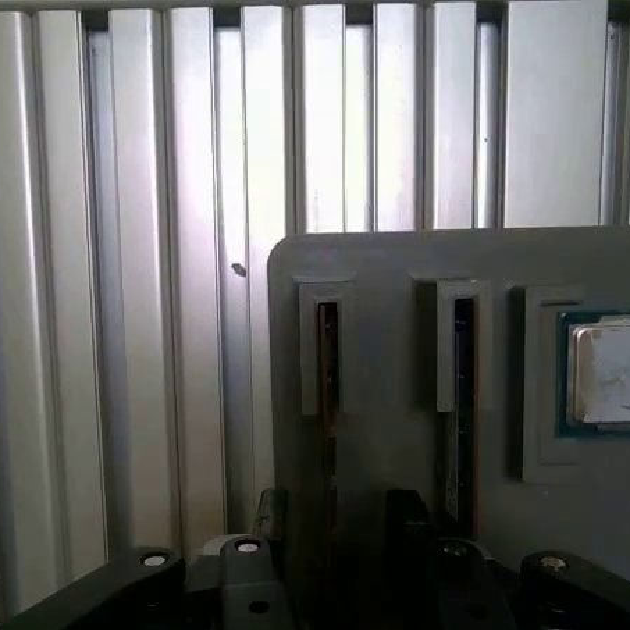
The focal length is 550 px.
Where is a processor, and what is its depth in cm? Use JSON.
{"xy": [622, 367], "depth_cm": 15.6}
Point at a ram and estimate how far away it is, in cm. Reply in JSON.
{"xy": [327, 355], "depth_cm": 15.7}
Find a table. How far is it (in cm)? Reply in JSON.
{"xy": [15, 278], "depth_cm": 17.3}
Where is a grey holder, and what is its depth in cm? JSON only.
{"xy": [404, 271], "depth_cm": 16.4}
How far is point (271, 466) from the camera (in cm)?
17.7
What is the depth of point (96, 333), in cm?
17.5
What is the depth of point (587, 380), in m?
0.157
